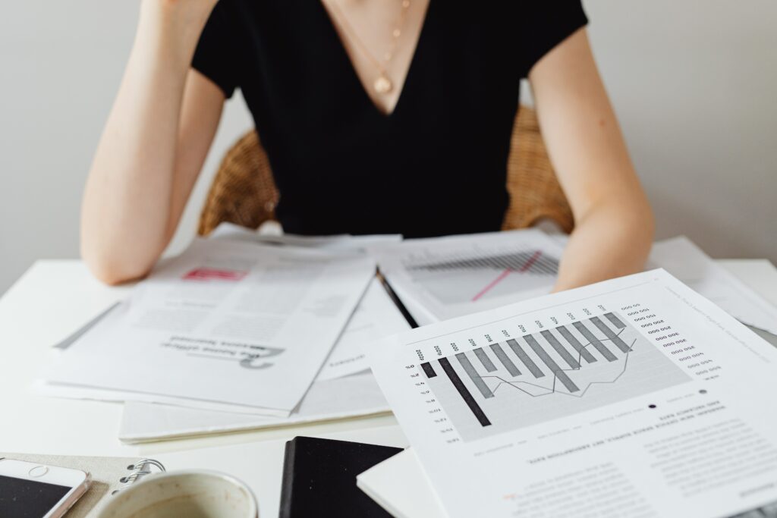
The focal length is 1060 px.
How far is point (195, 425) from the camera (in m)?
0.762
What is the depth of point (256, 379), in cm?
80.2
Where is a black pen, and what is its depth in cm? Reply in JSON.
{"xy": [396, 299], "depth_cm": 92.3}
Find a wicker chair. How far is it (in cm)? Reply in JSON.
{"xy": [260, 193], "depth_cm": 133.3}
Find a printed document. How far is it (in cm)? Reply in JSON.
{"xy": [223, 328], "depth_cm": 87.5}
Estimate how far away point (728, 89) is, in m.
1.560
